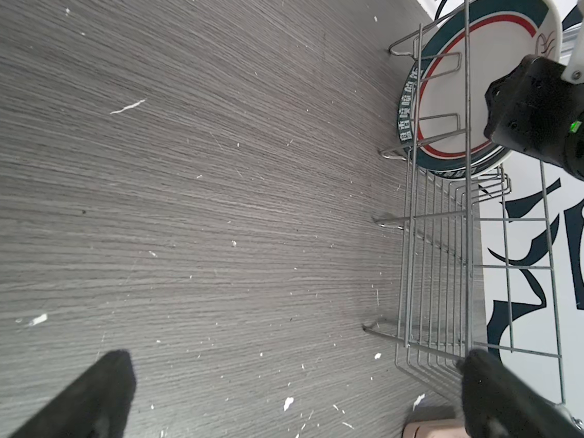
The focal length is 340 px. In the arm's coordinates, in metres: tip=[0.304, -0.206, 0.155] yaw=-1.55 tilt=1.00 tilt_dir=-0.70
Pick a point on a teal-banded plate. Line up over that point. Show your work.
Teal-banded plate: at (514, 20)
Where the gripper would land: (102, 317)
Gap right in the picture ≈ 0.318 m
Gap up in the picture ≈ 0.255 m
Picture right, in the arm's axes = (cos(yaw), sin(yaw)) = (cos(-1.55), sin(-1.55)) = (0.021, -1.000)
Picture up, in the arm's axes = (-sin(yaw), cos(yaw)) = (1.000, 0.021)
Move = gap right × picture right + gap up × picture up = 0.318 × (0.021, -1.000) + 0.255 × (1.000, 0.021) = (0.262, -0.313) m
Goal = tip + move = (0.304, -0.206) + (0.262, -0.313) = (0.566, -0.519) m
Length of the move = √(0.262² + (-0.313)²) = 0.408 m
Lined up before moving (within 0.02 m)? 0.408 ≥ 0.02, so no
